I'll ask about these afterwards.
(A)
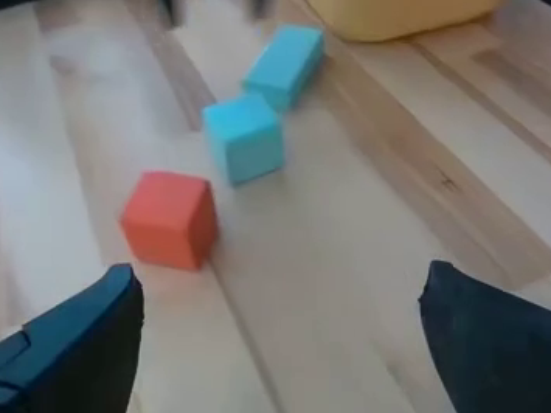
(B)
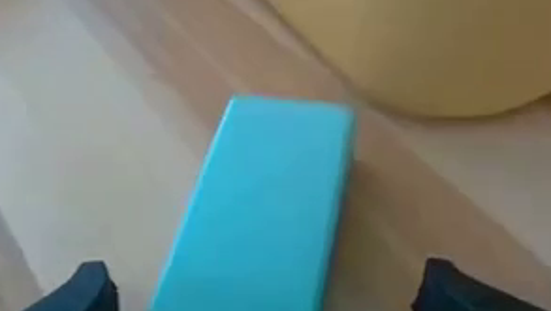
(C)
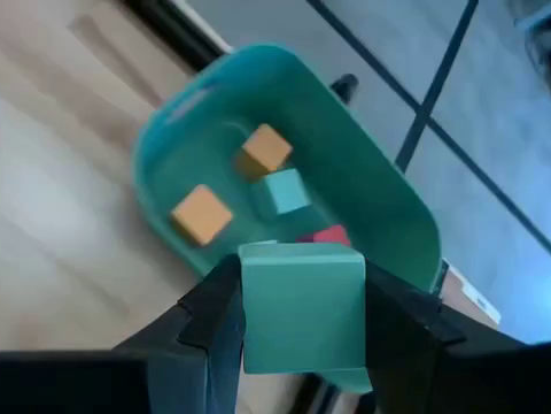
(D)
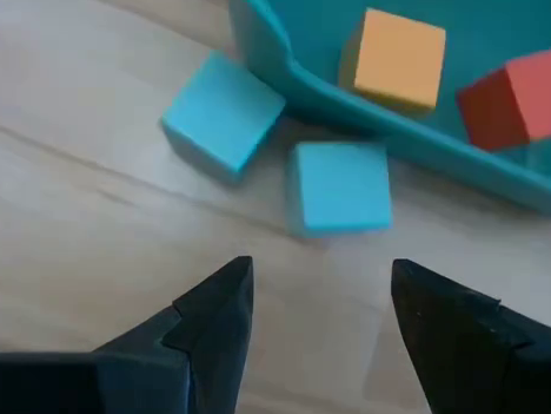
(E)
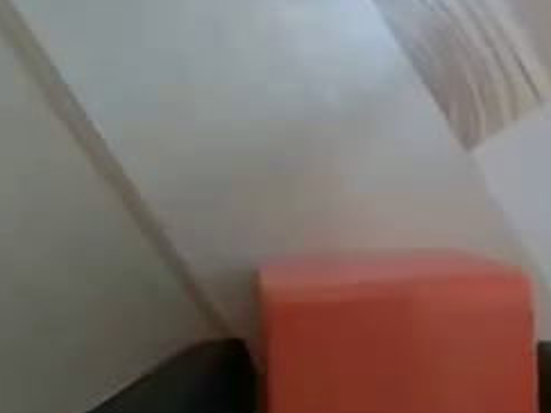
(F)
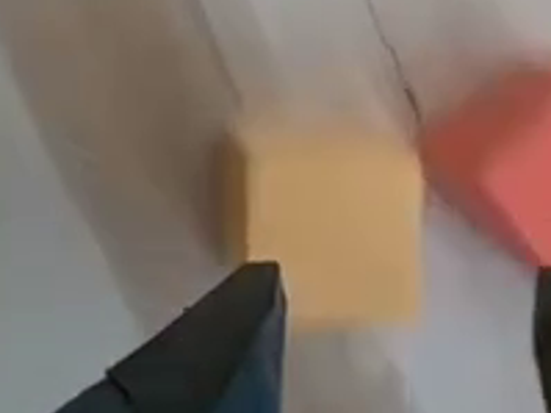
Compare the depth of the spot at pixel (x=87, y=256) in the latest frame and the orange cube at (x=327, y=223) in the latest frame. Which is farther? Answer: The spot at pixel (x=87, y=256) in the latest frame
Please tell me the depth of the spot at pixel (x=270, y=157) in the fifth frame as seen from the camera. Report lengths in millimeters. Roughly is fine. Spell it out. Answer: One hundred nine millimetres
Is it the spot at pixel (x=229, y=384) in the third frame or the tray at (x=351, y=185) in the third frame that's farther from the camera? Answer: The tray at (x=351, y=185) in the third frame
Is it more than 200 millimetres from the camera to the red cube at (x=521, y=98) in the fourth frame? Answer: No
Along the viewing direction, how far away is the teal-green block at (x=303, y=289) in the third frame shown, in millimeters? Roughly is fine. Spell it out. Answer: Ninety-one millimetres
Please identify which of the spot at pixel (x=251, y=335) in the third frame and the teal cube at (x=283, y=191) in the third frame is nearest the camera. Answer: The spot at pixel (x=251, y=335) in the third frame
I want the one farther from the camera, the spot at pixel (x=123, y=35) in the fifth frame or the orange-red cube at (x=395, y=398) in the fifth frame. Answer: The spot at pixel (x=123, y=35) in the fifth frame
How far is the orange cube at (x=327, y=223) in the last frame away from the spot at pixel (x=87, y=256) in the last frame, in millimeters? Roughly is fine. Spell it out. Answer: Fifty-two millimetres
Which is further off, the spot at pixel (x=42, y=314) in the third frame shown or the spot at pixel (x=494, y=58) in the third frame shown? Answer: The spot at pixel (x=494, y=58) in the third frame shown
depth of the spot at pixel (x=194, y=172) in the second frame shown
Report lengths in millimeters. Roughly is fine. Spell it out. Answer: One hundred forty-three millimetres
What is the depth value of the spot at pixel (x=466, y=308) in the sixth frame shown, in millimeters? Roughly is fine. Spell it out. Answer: One hundred eighty-nine millimetres
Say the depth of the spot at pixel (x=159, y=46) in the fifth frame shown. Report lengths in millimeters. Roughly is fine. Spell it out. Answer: One hundred nine millimetres
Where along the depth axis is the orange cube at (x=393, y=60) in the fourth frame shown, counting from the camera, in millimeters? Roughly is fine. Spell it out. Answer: One hundred twenty-nine millimetres
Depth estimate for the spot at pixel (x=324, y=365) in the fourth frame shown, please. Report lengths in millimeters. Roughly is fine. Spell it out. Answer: One hundred forty-nine millimetres
